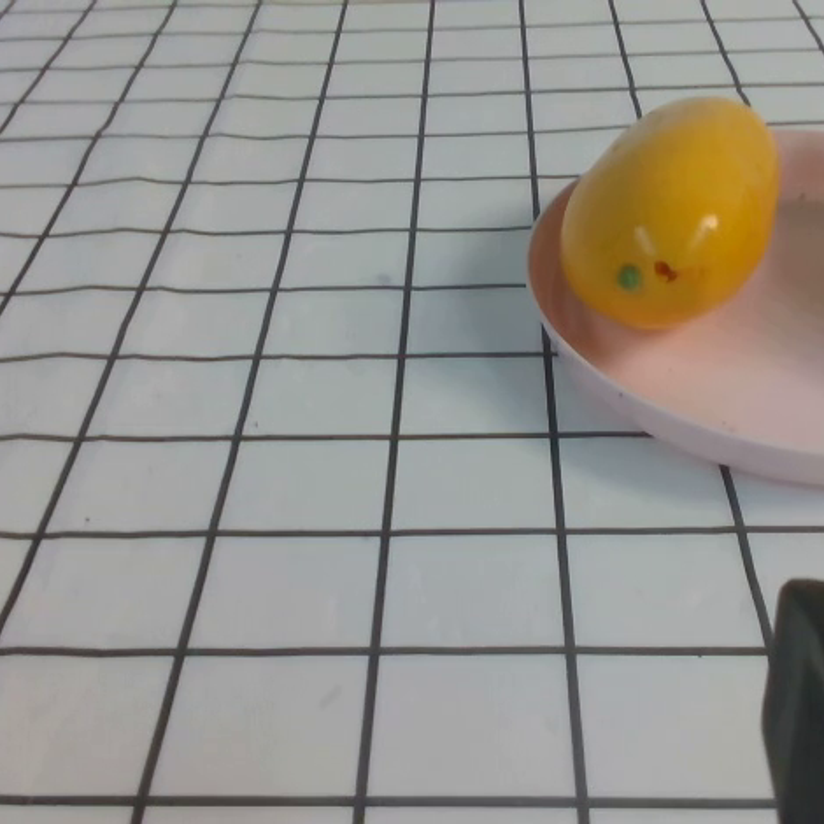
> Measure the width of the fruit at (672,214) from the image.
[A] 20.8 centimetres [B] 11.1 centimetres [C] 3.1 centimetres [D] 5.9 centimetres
[D] 5.9 centimetres
